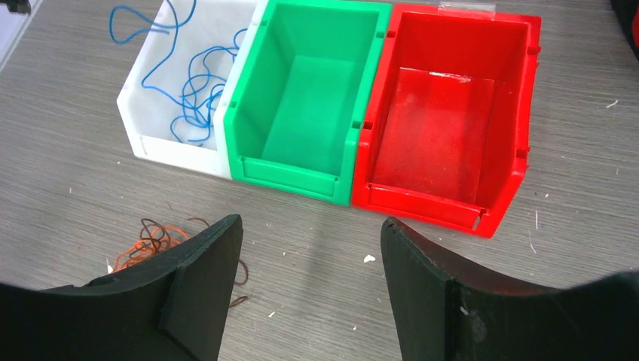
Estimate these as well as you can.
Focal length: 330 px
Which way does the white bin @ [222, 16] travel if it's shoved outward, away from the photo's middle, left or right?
left

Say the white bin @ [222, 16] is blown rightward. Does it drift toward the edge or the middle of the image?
the middle

